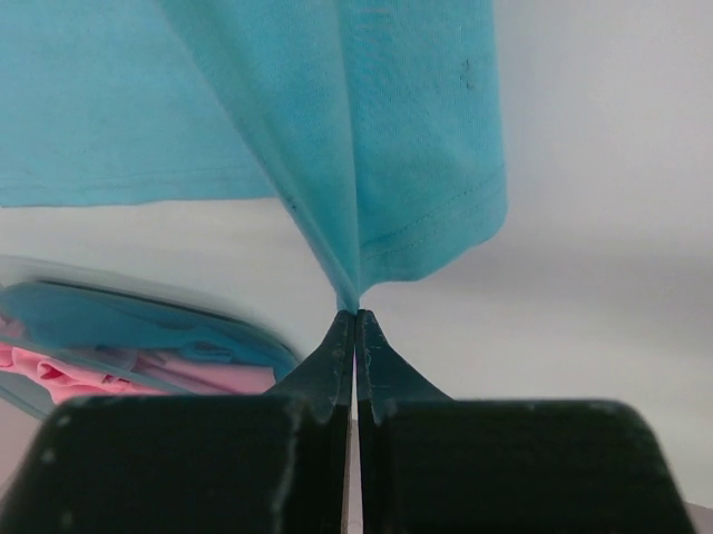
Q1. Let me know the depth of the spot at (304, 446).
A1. The spot at (304, 446) sits about 3.9 cm away.

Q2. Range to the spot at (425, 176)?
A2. Roughly 16.1 cm from the viewpoint.

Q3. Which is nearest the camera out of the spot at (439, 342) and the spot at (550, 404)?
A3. The closer one is the spot at (550, 404).

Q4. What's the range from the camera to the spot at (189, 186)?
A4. The camera is 22.9 cm from the spot at (189, 186).

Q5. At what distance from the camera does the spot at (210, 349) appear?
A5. 30.5 cm, roughly.

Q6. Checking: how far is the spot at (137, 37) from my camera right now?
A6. Somewhere near 17.5 cm.

